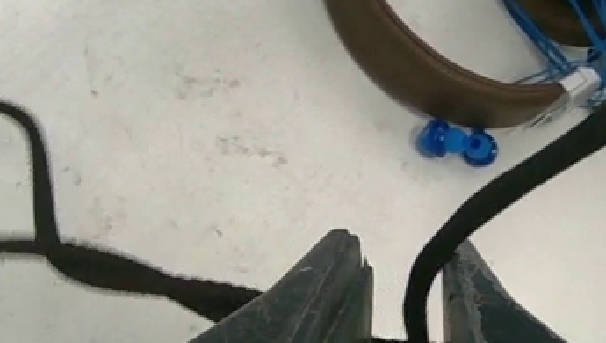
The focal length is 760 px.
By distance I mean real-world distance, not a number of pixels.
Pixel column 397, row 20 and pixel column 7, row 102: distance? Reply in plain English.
The straight-line distance between pixel column 397, row 20 and pixel column 7, row 102 is 15.8 cm.
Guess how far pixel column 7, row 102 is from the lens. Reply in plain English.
The estimated depth of pixel column 7, row 102 from the camera is 28.1 cm.
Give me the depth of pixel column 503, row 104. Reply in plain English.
Pixel column 503, row 104 appears at a camera distance of 34.8 cm.
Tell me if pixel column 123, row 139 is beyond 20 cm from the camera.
Yes
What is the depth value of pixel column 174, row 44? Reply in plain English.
The camera is separated from pixel column 174, row 44 by 32.1 cm.
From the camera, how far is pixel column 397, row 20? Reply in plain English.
The z-distance from the camera to pixel column 397, row 20 is 33.4 cm.
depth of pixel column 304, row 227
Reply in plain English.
The camera is separated from pixel column 304, row 227 by 30.9 cm.
